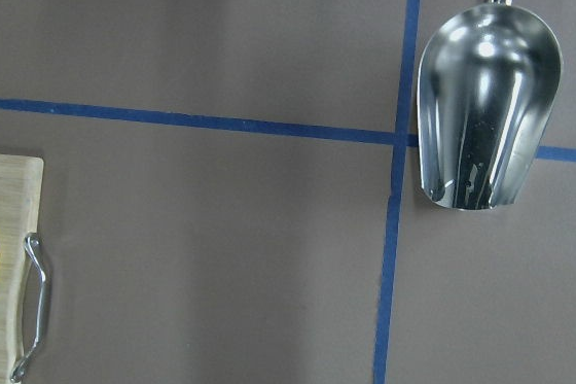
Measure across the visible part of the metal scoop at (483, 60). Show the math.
Physical size: about 9.3 cm
Edges: (427, 45), (558, 81)
Size in pixels = sqrt((558 - 427)^2 + (81 - 45)^2) = 136 px
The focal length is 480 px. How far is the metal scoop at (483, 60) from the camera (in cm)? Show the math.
Depth = focal length * physical size / size in pixels = 480 * 9.3 / 136 = 32.8 cm
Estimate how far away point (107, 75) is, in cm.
39.5
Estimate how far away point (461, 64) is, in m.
0.338
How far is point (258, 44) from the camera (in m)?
0.386
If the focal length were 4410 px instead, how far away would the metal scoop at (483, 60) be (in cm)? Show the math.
Depth = focal length * physical size / size in pixels = 4410 * 9.3 / 136 = 301.6 cm
